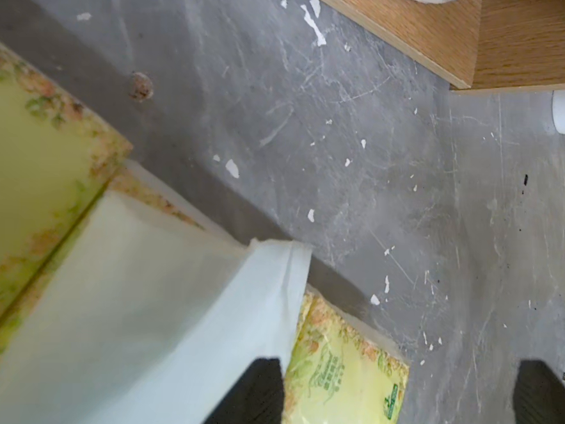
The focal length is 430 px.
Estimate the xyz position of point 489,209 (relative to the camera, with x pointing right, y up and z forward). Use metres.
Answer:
(0.197, 0.000, 0.380)

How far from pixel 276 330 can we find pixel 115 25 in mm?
121

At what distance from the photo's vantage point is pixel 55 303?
125 millimetres

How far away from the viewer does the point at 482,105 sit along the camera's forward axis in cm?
35.5

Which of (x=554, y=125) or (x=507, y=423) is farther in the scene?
(x=554, y=125)

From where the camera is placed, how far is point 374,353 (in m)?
0.22

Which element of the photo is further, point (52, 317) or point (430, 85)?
point (430, 85)

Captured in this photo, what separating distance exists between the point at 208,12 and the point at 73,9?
0.166 feet

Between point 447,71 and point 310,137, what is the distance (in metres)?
0.12

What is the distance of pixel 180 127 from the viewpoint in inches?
7.65

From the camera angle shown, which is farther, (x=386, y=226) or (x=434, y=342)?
(x=434, y=342)

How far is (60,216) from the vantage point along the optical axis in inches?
4.87

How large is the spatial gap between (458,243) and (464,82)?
0.420ft

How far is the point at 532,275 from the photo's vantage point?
463mm

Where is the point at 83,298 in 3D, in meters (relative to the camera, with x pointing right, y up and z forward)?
(-0.047, -0.019, 0.128)

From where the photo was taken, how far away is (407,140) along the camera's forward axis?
0.958 ft

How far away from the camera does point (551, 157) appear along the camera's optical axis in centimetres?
47.8

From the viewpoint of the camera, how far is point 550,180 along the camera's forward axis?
48.4 cm

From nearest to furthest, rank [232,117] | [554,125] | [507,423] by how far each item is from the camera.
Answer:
[232,117]
[507,423]
[554,125]

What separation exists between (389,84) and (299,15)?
8.2cm

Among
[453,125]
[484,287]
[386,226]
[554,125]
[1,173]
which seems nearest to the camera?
[1,173]

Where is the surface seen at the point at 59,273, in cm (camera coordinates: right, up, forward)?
(-5.1, -1.2, 12.5)

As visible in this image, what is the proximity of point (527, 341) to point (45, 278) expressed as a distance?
1.624 ft
